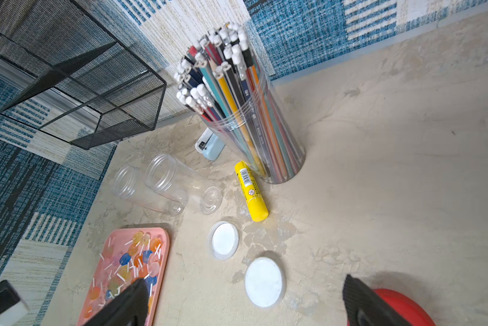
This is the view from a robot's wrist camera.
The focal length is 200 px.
> Would the gripper fingertips overshoot the yellow glue stick at (x=255, y=203) given a forward move of 10 centimetres? Answer yes or no.
No
> Which lateral direction should the end effector move to get clear of the yellow glue stick at (x=255, y=203)?
Left
> Robot gripper question: is the pencil holder at (x=255, y=132) within 30 centimetres of the fingertips in a straight line? Answer yes or no.
Yes
> In the image, should the pencil holder at (x=255, y=132) move up or down to reach the yellow glue stick at (x=255, y=203)?
Down
